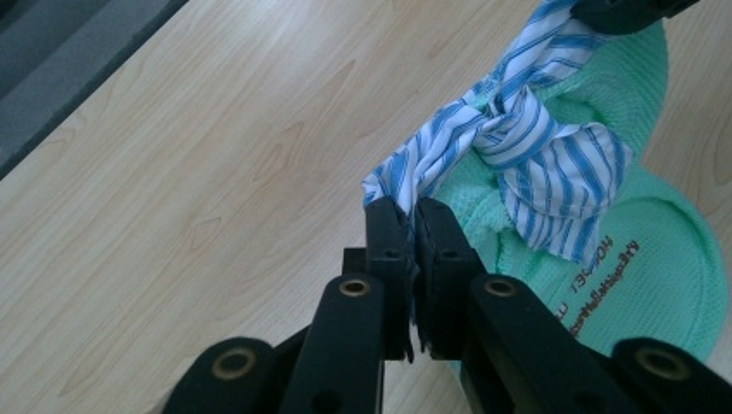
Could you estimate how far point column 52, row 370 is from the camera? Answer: 26 cm
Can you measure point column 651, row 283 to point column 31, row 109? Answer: 143 cm
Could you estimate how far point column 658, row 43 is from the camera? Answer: 11 cm
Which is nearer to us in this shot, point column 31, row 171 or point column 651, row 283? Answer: point column 651, row 283
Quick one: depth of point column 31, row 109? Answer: 105 cm
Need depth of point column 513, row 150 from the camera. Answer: 10 cm
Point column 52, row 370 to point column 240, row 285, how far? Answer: 14 cm
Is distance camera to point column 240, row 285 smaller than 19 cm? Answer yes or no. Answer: no
